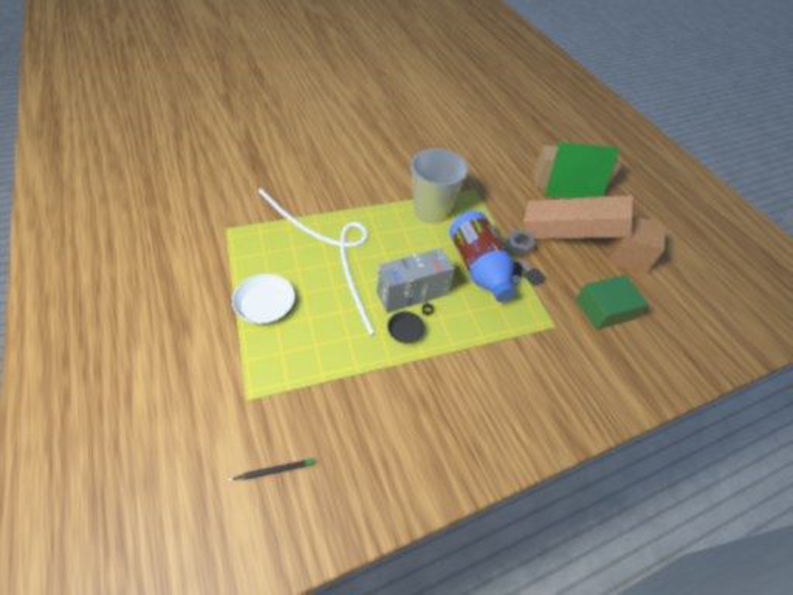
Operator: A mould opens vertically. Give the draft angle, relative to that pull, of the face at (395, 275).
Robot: 89 deg
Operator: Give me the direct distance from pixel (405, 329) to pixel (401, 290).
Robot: 0.054 meters
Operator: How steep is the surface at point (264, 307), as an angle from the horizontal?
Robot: 0 deg
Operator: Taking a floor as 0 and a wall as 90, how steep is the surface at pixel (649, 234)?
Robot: 0 deg
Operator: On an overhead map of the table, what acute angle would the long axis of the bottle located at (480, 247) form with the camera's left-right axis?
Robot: 73 deg
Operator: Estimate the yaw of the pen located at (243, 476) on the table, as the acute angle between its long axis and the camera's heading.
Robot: 72 deg
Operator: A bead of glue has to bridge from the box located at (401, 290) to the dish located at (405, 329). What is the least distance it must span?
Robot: 0.009 meters
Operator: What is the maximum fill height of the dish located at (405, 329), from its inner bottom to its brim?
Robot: 0.010 meters
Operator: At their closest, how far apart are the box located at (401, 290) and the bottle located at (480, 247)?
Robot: 0.035 meters
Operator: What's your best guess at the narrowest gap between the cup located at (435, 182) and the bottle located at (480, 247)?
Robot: 0.036 meters
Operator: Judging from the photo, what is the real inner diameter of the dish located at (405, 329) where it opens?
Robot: 0.046 meters
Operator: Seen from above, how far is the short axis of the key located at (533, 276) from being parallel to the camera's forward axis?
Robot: 61 deg
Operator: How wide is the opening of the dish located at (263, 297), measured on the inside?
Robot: 0.078 meters
